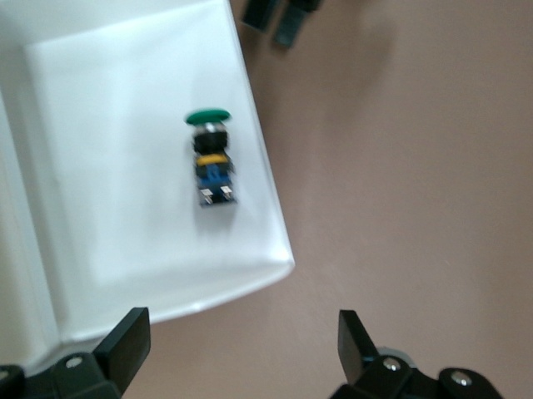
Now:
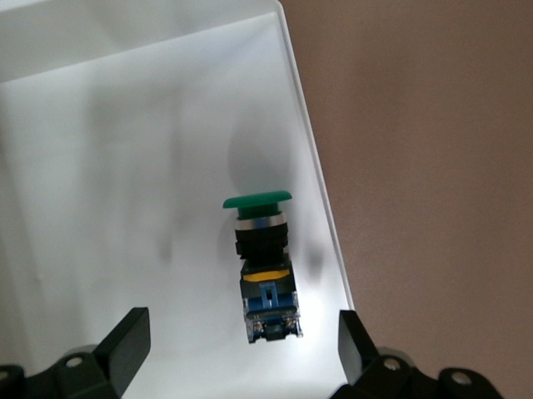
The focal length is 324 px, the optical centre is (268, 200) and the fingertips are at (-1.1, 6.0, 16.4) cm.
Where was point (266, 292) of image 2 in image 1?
[211, 172]
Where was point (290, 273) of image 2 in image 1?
[228, 161]
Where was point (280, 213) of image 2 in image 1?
[222, 125]
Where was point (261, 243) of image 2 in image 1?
[209, 142]
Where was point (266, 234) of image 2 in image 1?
[212, 136]
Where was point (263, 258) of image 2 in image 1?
[210, 151]
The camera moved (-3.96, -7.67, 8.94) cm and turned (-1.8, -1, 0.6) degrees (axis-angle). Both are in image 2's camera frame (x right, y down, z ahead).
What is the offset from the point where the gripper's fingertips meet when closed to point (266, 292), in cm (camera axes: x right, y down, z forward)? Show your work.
Same point in image 1: (211, 172)
Lens distortion: small
Corrected for the turn = (211, 172) rotated by (1.8, 1, -0.6) degrees = (216, 162)
Disparity in y = 162 - 292 = -130 px
Pixels from centre = 162 - 200 = -38 px
Depth = (focal length * move down - pixels from centre * move ahead) / disparity = (324 * (-7.67) - (-38) * 8.94) / (-130) = (-2485.08 - (-339.72)) / (-130) = -2145.36 / (-130) = 16.5 cm
Right of the camera = (x - centre x) * depth / focal length = (266 - 268) * 16.5 / 324 = -0.1 cm
Down from the camera = (y - centre y) * depth / focal length = (292 - 200) * 16.5 / 324 = 4.7 cm
From the fingertips = (right, down, depth) - fingertips = (-0.1, 4.7, 16.5) - (-1.1, 6.0, 16.4) = (1.0, -1.3, 0.1) cm
Between the fingers? maybe
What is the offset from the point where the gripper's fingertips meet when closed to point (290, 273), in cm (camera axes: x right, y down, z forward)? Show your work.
Same point in image 1: (228, 161)
Lens distortion: small
Corrected for the turn = (228, 161) rotated by (1.8, 1, -0.6) degrees = (233, 151)
Disparity in y = 151 - 273 = -122 px
Pixels from centre = 151 - 200 = -49 px
Depth = (focal length * move down - pixels from centre * move ahead) / disparity = (324 * (-7.67) - (-49) * 8.94) / (-122) = (-2485.08 - (-438.06)) / (-122) = -2047.02 / (-122) = 16.8 cm
Right of the camera = (x - centre x) * depth / focal length = (290 - 268) * 16.8 / 324 = 1.1 cm
Down from the camera = (y - centre y) * depth / focal length = (273 - 200) * 16.8 / 324 = 3.8 cm
From the fingertips = (right, down, depth) - fingertips = (1.1, 3.8, 16.8) - (-1.1, 6.0, 16.4) = (2.2, -2.2, 0.4) cm
Between the fingers? no
